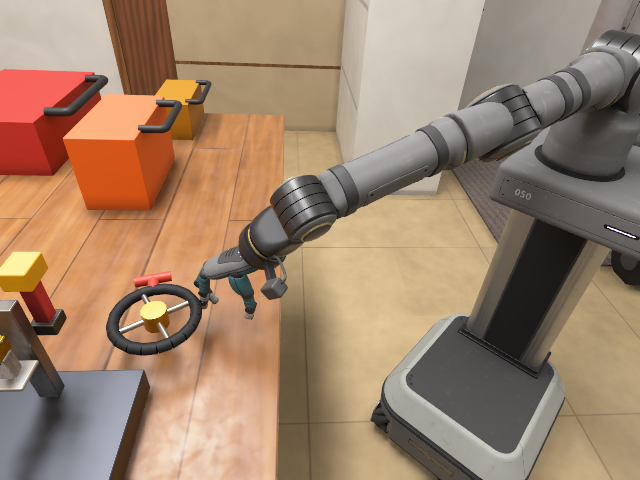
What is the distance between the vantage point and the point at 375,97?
2129mm

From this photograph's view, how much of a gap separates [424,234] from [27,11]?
315.3 centimetres

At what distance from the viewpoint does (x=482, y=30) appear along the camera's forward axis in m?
3.231

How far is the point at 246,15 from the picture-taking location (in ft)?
8.747

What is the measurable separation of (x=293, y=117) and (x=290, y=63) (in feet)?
1.241

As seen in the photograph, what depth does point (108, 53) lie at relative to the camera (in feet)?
10.426

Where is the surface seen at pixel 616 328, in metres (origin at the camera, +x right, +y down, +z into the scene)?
(1.224, 0.365, 1.741)

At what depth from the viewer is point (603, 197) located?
0.667m

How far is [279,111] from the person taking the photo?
10.031 feet

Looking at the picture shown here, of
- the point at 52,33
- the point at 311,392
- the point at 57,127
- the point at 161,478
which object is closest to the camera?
the point at 161,478

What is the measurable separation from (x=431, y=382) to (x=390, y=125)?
1435mm

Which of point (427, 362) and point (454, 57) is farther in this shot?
point (454, 57)

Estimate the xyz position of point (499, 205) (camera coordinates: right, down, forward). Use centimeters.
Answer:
(103.2, -19.8, 242.5)

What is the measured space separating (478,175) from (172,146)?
2.161 m

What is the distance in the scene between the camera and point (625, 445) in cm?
134.6

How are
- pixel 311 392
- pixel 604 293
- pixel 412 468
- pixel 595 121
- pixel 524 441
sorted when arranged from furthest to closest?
pixel 604 293 → pixel 311 392 → pixel 412 468 → pixel 524 441 → pixel 595 121

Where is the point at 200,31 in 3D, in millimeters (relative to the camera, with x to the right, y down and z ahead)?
(-767, -1338, 2707)

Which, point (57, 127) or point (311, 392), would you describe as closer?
point (57, 127)

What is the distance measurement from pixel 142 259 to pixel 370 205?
1.751 metres

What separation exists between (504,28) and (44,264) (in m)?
3.663

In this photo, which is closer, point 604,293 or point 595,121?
point 595,121

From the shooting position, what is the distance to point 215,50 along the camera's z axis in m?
2.781

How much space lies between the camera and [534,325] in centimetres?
117.3
